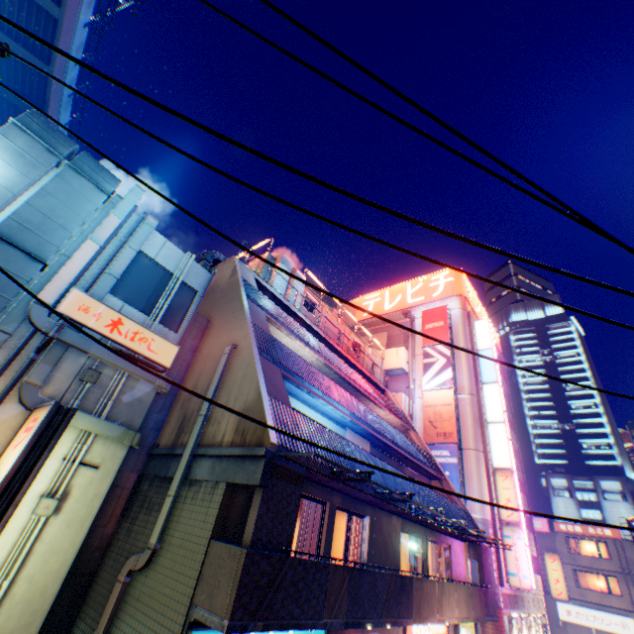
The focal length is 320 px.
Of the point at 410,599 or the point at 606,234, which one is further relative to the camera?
the point at 410,599

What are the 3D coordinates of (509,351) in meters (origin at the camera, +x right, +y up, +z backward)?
(48.17, -8.54, -79.25)

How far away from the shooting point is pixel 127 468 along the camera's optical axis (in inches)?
381

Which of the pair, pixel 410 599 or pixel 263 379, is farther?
pixel 410 599

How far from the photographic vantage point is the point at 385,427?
17.1 meters

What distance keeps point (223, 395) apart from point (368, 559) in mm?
7836

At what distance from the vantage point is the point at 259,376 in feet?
29.8

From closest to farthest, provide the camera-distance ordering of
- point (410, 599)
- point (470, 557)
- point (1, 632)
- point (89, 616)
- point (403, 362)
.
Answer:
point (1, 632)
point (89, 616)
point (410, 599)
point (470, 557)
point (403, 362)

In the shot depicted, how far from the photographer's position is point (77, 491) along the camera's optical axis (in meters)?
6.67

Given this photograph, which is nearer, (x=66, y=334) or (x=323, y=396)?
(x=66, y=334)

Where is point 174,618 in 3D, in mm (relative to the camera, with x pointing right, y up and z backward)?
(-2808, -5958, -6262)

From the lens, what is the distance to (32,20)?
16.4m

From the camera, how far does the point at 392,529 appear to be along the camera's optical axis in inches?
505

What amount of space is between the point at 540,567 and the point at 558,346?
58.7 m

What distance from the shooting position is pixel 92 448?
7051 mm

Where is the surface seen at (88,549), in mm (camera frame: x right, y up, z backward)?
(-6140, -6246, -8523)

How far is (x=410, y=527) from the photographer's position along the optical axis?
13977 millimetres

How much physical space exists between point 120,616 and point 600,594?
47.3 metres

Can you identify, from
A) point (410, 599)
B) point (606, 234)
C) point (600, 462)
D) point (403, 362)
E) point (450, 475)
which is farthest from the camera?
point (600, 462)

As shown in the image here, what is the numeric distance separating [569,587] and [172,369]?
157 ft

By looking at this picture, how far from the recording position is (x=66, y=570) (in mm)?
6258

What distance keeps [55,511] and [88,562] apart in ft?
11.5

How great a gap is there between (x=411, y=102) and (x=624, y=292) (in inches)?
108
